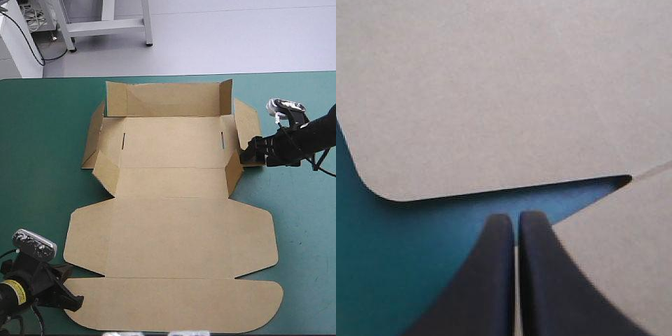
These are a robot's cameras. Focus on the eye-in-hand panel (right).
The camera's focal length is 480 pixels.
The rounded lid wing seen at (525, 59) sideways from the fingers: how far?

Right 0.006 m.

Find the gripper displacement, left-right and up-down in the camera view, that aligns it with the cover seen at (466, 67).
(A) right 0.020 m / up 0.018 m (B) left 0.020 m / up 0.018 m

(B) left 0.020 m / up 0.018 m

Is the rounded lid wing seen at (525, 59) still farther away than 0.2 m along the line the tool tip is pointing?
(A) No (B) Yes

(A) No

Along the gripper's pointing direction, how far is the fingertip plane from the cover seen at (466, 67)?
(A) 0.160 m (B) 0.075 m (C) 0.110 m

(C) 0.110 m

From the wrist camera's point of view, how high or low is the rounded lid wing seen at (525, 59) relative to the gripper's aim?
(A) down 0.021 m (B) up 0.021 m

(B) up 0.021 m

